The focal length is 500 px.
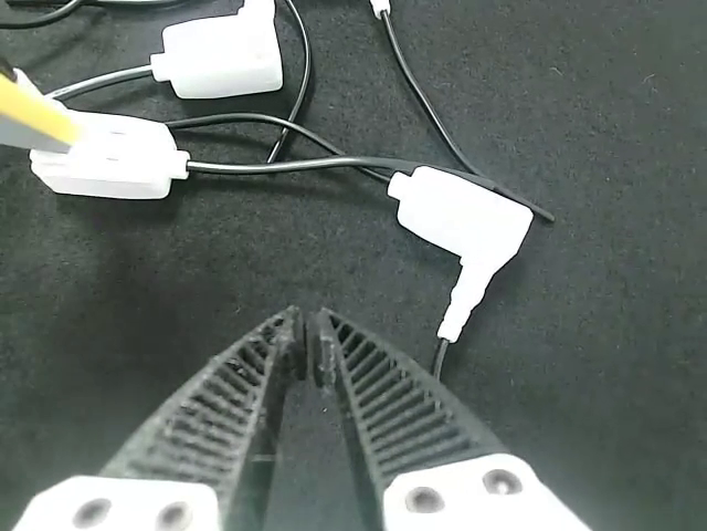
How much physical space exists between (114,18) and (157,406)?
182 millimetres

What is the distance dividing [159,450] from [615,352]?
0.607 feet

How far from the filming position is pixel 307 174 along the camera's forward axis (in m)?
0.221

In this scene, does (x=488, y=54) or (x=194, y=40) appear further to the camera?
(x=488, y=54)

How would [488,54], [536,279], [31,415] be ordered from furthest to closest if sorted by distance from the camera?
[488,54], [536,279], [31,415]

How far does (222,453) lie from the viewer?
85 millimetres

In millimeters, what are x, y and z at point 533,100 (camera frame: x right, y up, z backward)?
(89, 76, -243)

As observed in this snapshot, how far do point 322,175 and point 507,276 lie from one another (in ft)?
0.298

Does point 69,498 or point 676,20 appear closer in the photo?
point 69,498

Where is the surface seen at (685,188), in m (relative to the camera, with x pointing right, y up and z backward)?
(0.156, 0.032, -0.232)

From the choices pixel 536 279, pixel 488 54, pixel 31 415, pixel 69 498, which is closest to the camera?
pixel 69 498

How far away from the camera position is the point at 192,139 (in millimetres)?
222

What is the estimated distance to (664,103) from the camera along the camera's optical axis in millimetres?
248

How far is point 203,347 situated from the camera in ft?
0.637

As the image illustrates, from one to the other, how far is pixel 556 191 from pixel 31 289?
0.733ft

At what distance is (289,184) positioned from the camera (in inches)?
8.62

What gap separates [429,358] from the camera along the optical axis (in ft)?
0.653

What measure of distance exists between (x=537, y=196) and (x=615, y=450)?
0.108 m

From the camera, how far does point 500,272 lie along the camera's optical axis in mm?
213

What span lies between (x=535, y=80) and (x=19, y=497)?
0.277 m

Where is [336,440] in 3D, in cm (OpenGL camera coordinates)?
(-0.4, -6.8, -18.7)

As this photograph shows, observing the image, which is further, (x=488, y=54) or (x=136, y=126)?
(x=488, y=54)

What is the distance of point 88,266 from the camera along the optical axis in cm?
20.1
